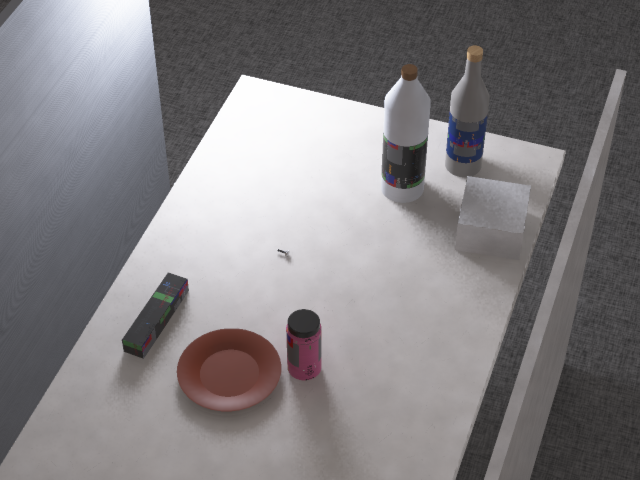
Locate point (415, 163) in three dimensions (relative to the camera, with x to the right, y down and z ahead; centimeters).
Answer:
(18.8, -15.0, 262.0)

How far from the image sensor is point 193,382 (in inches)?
93.39

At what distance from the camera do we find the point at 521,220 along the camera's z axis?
255.5 cm

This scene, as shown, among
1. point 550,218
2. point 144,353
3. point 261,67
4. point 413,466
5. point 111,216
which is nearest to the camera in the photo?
point 413,466

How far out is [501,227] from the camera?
2542 mm

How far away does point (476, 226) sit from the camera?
2545mm

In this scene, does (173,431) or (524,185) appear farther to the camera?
(524,185)

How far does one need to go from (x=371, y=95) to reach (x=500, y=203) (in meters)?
1.469

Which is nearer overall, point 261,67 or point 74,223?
point 74,223

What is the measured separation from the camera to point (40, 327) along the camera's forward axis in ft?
9.231

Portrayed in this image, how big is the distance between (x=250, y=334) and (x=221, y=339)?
54 millimetres

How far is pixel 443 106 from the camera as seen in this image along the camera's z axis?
3962 millimetres

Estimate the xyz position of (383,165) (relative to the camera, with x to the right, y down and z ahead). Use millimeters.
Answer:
(127, -149, 2659)

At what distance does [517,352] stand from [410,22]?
134.9cm

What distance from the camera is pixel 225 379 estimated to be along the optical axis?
2384mm

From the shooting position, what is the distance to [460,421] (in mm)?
2326

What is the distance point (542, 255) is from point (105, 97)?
1314 millimetres
